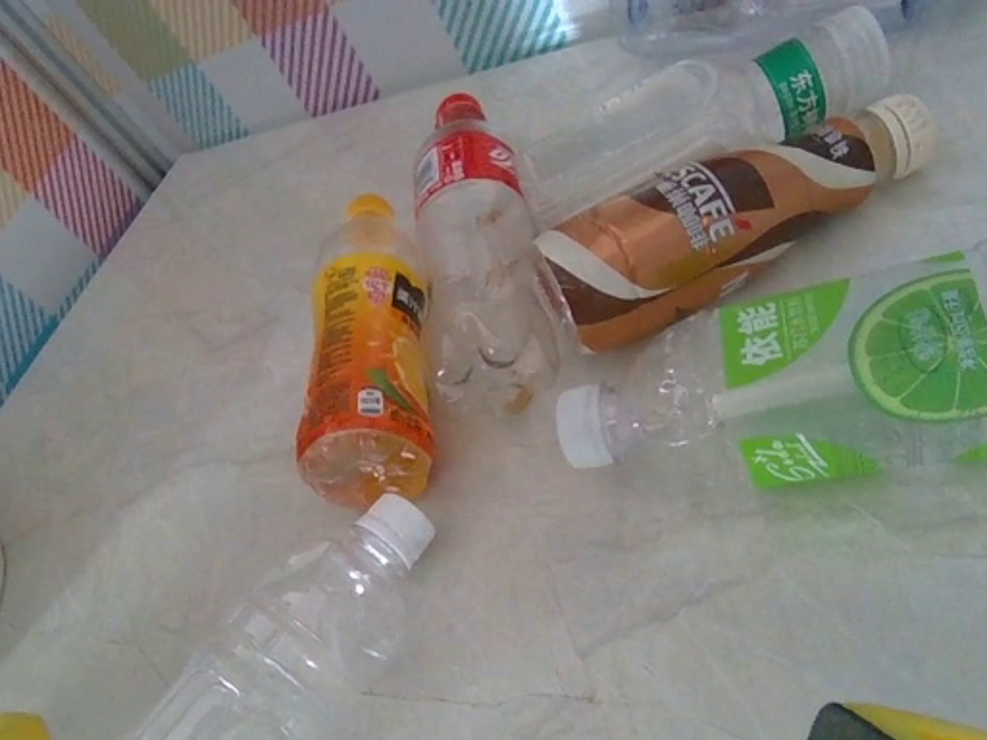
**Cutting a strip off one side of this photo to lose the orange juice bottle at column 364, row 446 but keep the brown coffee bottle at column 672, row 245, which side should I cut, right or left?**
left

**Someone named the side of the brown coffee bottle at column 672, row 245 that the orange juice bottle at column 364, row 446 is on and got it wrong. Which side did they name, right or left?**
right

